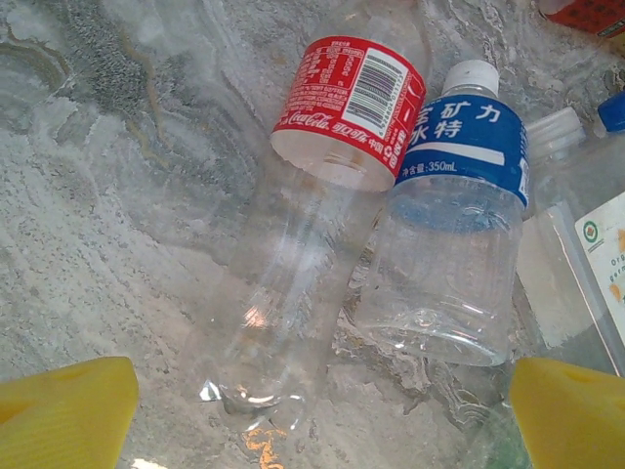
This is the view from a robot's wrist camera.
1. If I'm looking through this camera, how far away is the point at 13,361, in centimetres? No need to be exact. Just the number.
17
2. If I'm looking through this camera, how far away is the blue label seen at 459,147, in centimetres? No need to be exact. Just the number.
17
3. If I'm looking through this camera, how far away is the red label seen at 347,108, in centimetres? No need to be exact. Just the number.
15
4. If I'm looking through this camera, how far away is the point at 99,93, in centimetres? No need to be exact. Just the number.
19
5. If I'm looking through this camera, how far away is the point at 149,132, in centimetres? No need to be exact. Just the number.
19
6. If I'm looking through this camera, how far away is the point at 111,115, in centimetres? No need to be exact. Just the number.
19
